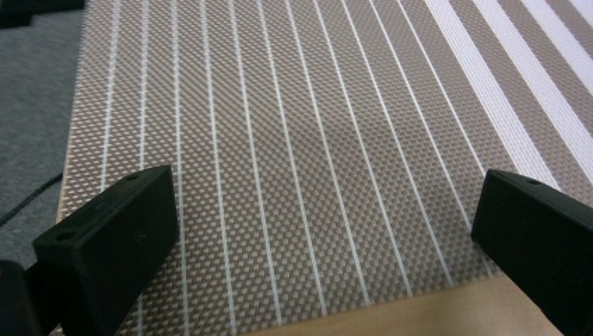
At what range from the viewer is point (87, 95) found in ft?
0.383

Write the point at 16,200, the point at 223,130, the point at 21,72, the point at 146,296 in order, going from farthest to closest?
the point at 21,72 → the point at 16,200 → the point at 223,130 → the point at 146,296

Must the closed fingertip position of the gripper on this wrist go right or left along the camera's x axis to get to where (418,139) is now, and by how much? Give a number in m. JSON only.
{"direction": "right", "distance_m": 0.034}

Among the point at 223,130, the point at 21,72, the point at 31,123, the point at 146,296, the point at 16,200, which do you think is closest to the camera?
the point at 146,296

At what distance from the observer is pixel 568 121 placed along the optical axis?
11.1 cm

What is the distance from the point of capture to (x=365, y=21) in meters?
0.132

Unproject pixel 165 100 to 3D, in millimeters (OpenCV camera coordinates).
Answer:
(-50, -26, 116)

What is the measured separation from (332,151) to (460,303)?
0.060m

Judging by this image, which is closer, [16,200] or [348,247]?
[348,247]

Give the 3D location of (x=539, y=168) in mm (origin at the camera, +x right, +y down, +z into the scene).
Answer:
(83, 0, 104)

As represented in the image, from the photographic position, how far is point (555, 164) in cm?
10.4

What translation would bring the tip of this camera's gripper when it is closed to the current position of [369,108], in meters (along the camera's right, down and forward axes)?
(0.018, -0.030, 0.001)

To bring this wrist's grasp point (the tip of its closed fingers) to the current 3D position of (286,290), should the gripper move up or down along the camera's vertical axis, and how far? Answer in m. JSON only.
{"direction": "down", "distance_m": 0.028}

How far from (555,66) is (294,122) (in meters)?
0.109

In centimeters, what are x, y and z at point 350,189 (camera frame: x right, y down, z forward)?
(1.8, 0.7, 10.1)

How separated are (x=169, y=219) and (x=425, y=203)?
78 millimetres

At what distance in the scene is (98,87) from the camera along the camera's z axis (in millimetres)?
119

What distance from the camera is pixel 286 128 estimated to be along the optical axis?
0.363 ft

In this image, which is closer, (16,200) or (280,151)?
(280,151)

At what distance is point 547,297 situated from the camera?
6.5 centimetres

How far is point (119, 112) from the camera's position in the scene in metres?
0.114

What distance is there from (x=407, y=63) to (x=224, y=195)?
0.291 ft

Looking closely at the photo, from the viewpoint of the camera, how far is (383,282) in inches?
3.52

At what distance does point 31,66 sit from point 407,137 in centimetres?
114.4

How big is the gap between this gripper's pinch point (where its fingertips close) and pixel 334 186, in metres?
0.012

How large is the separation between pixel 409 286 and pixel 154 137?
0.098 m

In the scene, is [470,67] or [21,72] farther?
[21,72]
